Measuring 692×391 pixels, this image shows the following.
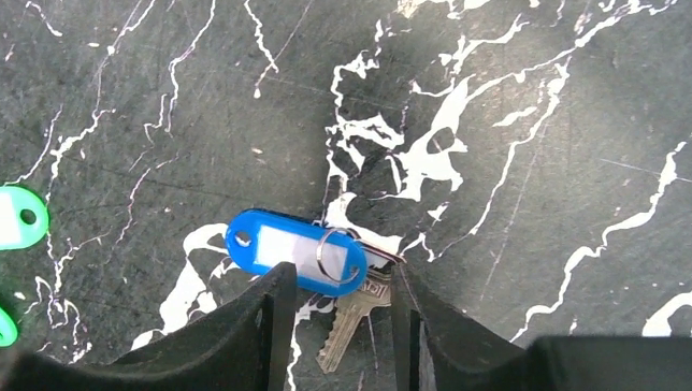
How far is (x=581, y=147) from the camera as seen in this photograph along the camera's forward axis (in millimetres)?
137

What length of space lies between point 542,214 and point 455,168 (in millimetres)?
31

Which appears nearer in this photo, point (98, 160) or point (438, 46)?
point (438, 46)

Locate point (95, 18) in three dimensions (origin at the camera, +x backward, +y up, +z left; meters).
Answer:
(-0.147, 0.054, 0.076)

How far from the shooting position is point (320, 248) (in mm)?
152

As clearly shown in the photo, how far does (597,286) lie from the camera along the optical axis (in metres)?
0.147

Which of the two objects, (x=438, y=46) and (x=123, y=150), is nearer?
(x=438, y=46)

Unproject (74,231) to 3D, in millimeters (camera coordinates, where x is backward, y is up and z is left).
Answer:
(-167, -13, 96)

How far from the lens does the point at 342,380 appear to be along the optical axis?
0.169 meters

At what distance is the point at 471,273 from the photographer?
0.151 metres

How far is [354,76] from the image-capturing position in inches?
5.53

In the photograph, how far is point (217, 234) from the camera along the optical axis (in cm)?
16.0

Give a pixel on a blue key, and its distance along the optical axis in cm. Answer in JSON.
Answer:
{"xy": [296, 250], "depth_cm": 15.4}

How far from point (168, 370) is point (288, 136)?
9.6 centimetres

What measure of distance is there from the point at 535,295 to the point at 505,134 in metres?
0.055

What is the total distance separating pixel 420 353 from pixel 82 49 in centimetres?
13.9

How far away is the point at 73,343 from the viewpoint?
181mm

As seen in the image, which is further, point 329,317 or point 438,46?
point 329,317
